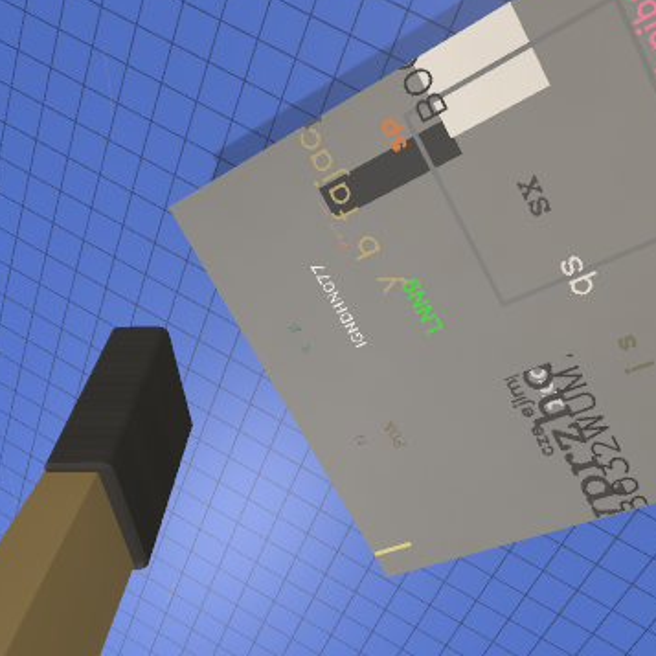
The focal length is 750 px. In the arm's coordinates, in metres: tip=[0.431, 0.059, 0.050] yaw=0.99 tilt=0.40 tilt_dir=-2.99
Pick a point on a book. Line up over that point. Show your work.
Book: pixel (563, 245)
Going straight down, the gripper lands at: (538, 240)
Offset right in the image ≈ 0.006 m
Offset up in the image ≈ -0.001 m
Image right, in the arm's axes = (cos(yaw), sin(yaw)) = (cos(0.99), sin(0.99)) = (0.549, 0.836)
Image up, in the arm's axes = (-sin(yaw), cos(yaw)) = (-0.836, 0.549)
Move = offset right · image right + offset up · image up = 0.006 · (0.549, 0.836) + (-0.001) · (-0.836, 0.549) = (0.004, 0.004) m
New position = tip + move = (0.431, 0.059) + (0.004, 0.004) = (0.435, 0.063) m
Distance to move = √(0.004² + 0.004²) = 0.006 m
Already lined up (within 0.02 m)? 0.006 < 0.02, so yes
